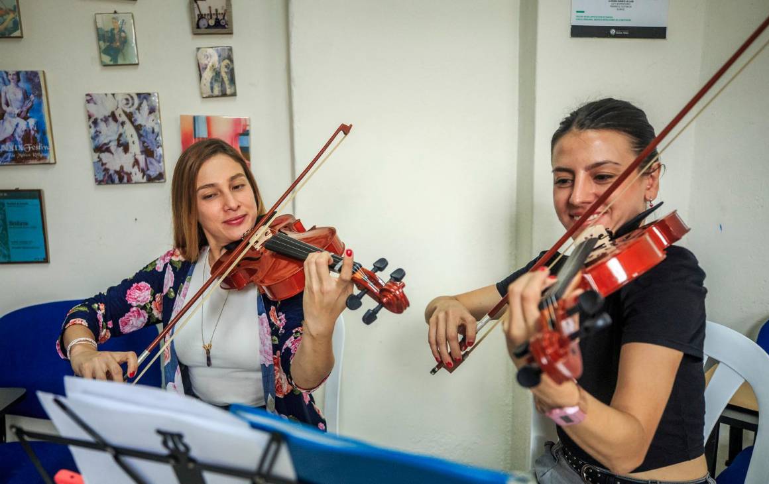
Would a 20 cm slot accommodate the woman playing violin near (227, 319) widthwise?
A. No
B. Yes
A
Report the depth value at the red violin near (290, 272).
A. 131 cm
B. 273 cm
C. 570 cm
A
The violin bow near (242, 248) — real length?
A. 70 cm
B. 110 cm
A
